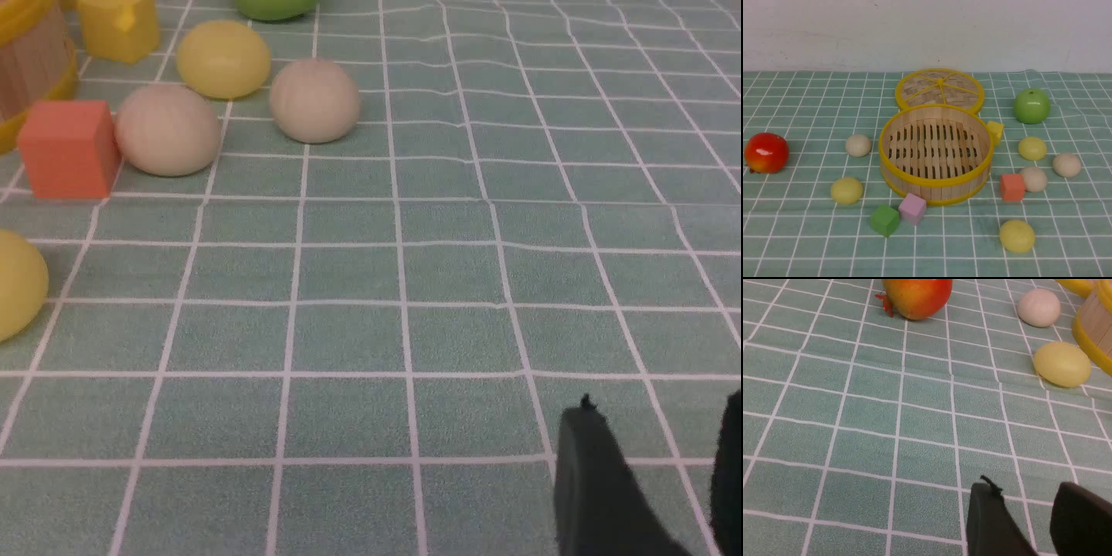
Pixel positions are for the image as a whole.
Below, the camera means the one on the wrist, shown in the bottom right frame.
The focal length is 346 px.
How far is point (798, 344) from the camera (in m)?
0.336
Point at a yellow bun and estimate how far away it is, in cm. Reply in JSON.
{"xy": [1062, 364], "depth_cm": 33.3}
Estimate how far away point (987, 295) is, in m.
0.483
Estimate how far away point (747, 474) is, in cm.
23.2
